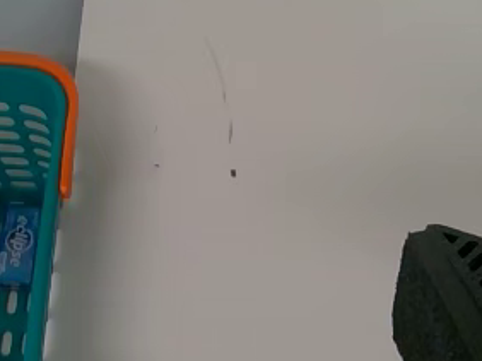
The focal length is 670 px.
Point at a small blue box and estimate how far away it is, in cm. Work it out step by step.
Position in the image: (17, 240)
Edge pixels: (12, 286), (20, 206)
Span in pixels = √((20 - 12)² + (286 - 206)²) = 80 px
Actual span ≈ 7.6 cm
Distance = focal length · actual span / span in pixels = 670 · 7.6 / 80 = 63.6 cm
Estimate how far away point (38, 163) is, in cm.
59.1
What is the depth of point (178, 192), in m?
0.497
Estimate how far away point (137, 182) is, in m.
0.501
